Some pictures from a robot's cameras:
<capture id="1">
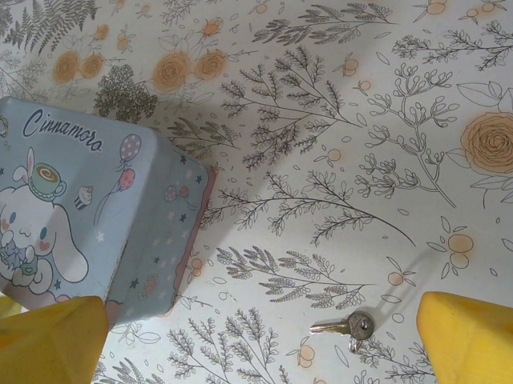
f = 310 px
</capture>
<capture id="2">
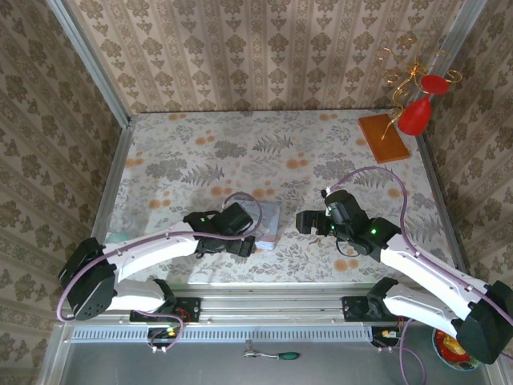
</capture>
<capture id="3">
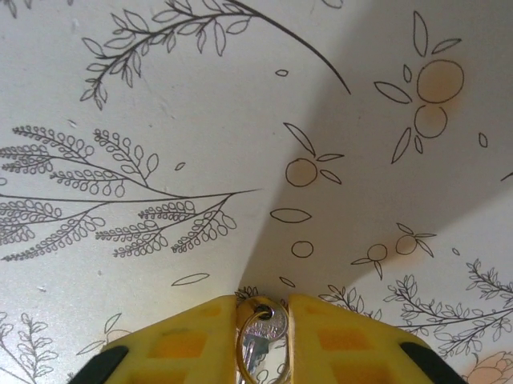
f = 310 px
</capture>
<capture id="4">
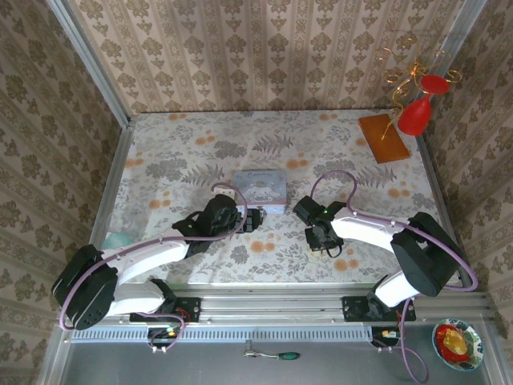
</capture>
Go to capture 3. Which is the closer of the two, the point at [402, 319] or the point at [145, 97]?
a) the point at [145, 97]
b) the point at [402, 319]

a) the point at [145, 97]

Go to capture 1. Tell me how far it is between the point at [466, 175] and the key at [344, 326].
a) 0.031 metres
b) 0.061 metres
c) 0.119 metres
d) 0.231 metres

c) 0.119 metres

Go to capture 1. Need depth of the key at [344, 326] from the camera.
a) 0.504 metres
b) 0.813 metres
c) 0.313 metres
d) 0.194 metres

d) 0.194 metres

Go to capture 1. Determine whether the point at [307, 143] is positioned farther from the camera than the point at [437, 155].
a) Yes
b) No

a) Yes

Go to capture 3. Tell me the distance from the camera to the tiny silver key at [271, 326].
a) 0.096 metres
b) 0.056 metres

a) 0.096 metres

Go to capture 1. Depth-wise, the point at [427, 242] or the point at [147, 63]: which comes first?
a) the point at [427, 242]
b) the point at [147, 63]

a) the point at [427, 242]

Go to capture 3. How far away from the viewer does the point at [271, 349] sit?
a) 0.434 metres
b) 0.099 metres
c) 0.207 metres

b) 0.099 metres

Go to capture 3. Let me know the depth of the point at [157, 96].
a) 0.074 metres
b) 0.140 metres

a) 0.074 metres

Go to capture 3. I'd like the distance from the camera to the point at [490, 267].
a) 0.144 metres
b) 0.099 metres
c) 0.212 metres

b) 0.099 metres

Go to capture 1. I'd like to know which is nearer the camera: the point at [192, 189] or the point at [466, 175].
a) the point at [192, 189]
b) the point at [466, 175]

b) the point at [466, 175]

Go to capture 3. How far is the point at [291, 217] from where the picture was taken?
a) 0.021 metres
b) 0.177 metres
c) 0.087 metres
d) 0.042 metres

c) 0.087 metres

